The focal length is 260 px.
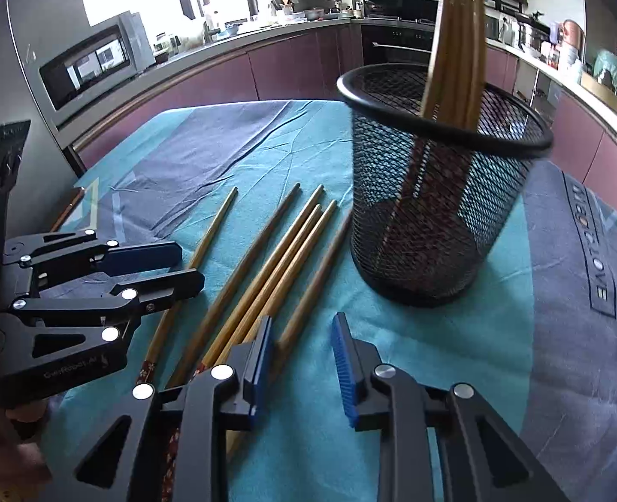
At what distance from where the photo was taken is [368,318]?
0.413 feet

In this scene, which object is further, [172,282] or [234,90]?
[234,90]

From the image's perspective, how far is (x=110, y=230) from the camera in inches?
7.75

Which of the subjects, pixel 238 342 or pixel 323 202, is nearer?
pixel 238 342

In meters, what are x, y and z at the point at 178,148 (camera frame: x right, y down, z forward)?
(-0.154, -0.124, 0.272)

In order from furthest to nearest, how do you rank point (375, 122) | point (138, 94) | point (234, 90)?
point (234, 90) → point (138, 94) → point (375, 122)

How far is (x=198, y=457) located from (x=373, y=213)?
0.339 feet

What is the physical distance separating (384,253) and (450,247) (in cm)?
3.1

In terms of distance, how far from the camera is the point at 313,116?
0.844ft

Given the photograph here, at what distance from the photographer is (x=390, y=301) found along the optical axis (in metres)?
0.130

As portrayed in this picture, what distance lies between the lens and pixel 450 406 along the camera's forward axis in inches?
2.26

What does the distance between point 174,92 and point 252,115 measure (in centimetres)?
51.6

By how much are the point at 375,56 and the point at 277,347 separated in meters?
2.313

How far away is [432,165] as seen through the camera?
0.235 ft

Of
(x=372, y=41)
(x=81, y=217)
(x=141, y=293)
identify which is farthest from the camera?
(x=372, y=41)

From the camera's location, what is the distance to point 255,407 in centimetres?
6.8

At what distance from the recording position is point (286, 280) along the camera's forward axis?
0.456 feet

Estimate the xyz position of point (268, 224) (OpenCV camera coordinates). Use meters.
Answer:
(-0.026, -0.017, 0.167)

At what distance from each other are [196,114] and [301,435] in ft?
1.319

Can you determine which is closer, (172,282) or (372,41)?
(172,282)

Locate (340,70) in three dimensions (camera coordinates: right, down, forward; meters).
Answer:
(0.258, -1.394, 1.680)

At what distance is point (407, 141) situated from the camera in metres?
0.071

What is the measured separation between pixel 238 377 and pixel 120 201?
247mm
